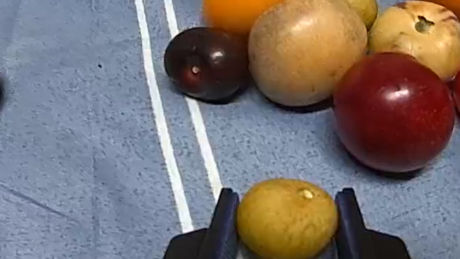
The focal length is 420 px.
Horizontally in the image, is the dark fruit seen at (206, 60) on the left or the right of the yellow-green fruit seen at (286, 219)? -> Left.
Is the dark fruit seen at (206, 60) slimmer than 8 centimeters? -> Yes.
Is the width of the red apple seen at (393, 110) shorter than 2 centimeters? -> No.
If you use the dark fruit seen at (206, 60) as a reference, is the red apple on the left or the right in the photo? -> Right.
